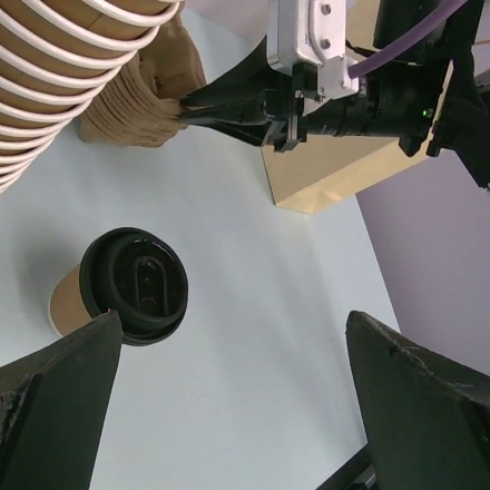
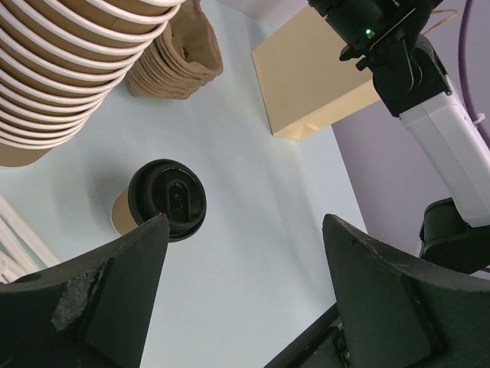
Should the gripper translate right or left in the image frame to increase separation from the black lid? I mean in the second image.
Right
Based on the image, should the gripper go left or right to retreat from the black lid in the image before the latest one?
Right
